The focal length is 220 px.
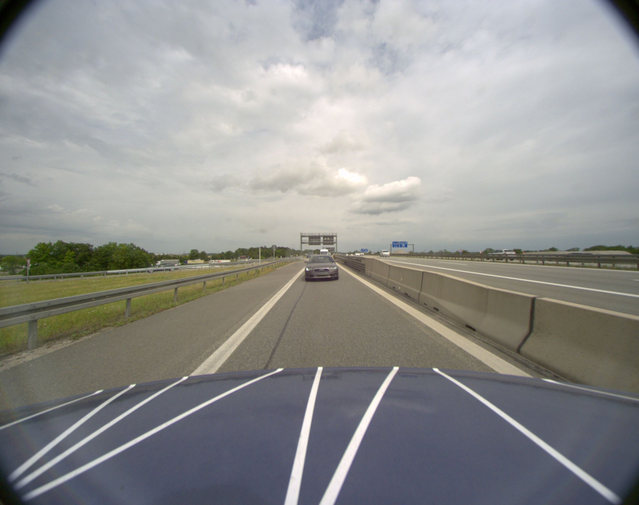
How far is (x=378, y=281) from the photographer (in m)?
11.7

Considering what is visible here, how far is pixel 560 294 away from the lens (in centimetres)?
767

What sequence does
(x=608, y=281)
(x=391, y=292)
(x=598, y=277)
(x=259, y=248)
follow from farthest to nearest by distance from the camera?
(x=259, y=248) → (x=598, y=277) → (x=608, y=281) → (x=391, y=292)

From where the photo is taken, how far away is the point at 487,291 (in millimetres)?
8685

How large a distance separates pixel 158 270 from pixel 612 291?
4354cm

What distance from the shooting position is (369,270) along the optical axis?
13930mm

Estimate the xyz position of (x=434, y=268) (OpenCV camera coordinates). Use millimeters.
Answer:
(9754, 1176, 19179)

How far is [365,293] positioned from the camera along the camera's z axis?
895cm

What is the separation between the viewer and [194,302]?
8.22m

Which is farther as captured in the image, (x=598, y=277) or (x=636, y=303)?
(x=598, y=277)

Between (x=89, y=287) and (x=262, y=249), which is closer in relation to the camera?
(x=89, y=287)

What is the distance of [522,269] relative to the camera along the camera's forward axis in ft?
54.7

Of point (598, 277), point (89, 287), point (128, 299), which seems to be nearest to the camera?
point (128, 299)

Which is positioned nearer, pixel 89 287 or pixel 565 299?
pixel 565 299

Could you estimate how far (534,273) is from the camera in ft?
44.9

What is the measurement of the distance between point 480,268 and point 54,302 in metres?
26.4

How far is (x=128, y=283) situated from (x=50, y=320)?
15703 millimetres

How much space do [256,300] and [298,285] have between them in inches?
146

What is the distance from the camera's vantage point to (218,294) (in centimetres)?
1019

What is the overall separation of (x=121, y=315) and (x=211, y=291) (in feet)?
14.0

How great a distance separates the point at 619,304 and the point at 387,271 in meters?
6.74

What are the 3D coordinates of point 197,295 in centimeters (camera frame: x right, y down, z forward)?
(-534, 175, 976)

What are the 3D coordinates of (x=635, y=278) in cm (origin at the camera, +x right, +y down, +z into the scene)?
(1492, 111, 1062)
